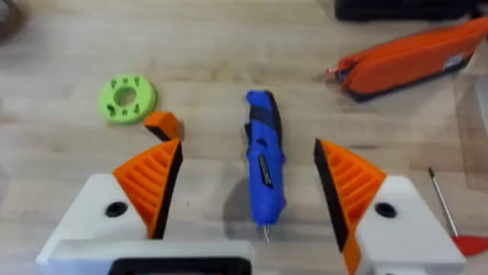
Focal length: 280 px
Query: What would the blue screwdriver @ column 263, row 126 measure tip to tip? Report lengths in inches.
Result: 7.8in
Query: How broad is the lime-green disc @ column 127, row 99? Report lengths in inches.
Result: 3.6in
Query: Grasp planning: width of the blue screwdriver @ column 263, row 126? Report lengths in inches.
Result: 1.9in
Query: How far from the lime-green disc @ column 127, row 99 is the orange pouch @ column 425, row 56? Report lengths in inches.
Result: 18.0in
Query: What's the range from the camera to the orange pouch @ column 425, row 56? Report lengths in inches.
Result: 15.2in
